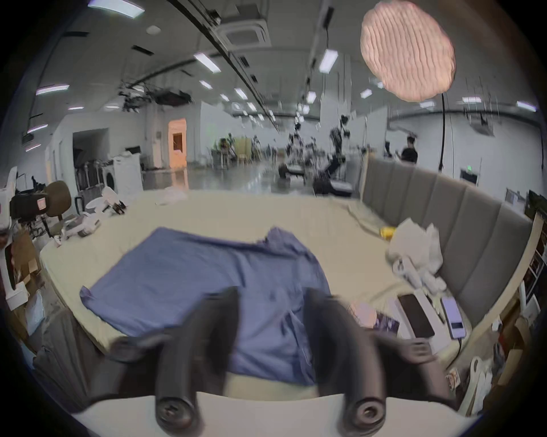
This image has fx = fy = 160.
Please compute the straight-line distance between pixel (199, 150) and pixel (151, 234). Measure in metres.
6.98m
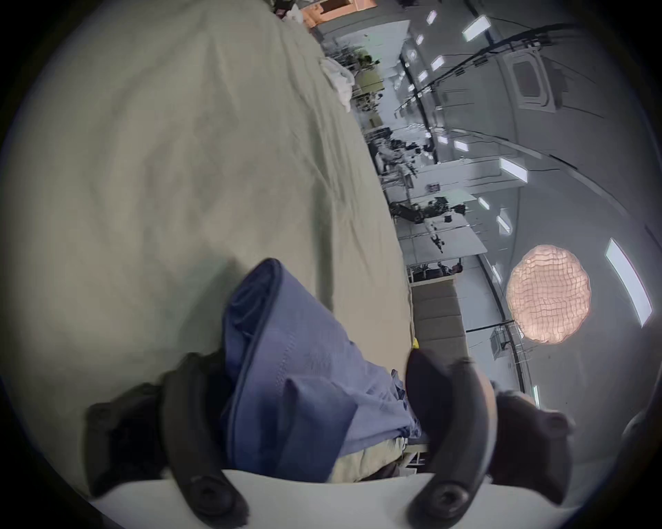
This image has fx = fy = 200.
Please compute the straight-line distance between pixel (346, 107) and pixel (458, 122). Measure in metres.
7.80m
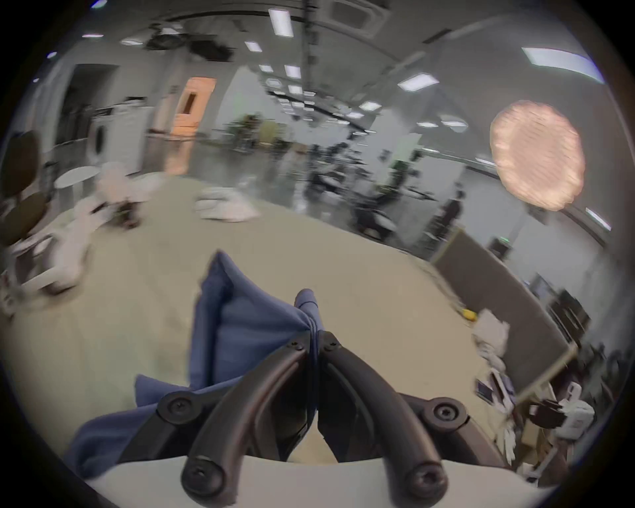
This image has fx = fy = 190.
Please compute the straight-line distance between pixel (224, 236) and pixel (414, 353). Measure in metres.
0.68m
